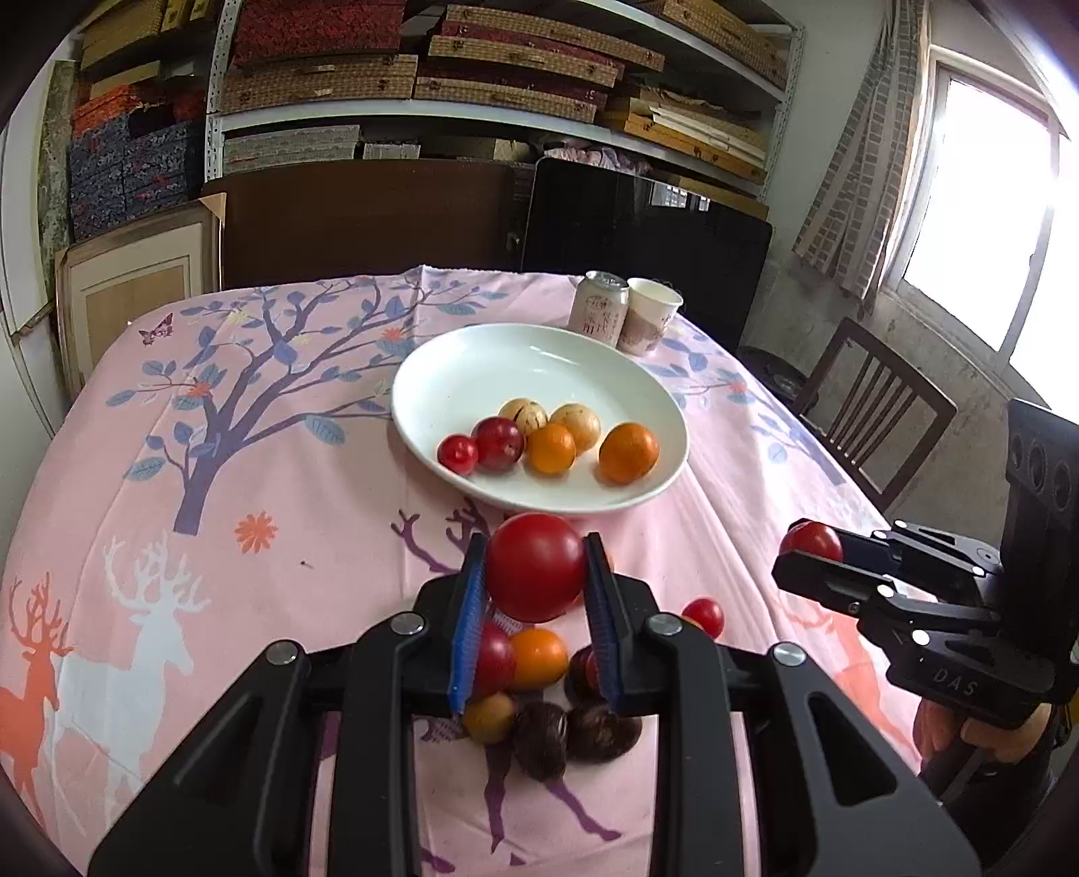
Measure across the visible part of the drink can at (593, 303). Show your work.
Real size ≈ 6.2 cm
Endpoints: (573, 297), (624, 314)
Apparent size = √((624 − 573)² + (314 − 297)²) = 54 px
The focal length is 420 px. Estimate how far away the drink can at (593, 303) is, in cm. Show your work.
Distance from the camera = focal length × real size ÷ apparent size = 420 × 6.2 ÷ 54 = 48.2 cm
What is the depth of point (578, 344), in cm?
44.2
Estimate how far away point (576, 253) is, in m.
1.121
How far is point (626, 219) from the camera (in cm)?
108.3
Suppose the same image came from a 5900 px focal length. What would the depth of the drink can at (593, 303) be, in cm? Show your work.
Distance from the camera = focal length × real size ÷ apparent size = 5900 × 6.2 ÷ 54 = 677.4 cm
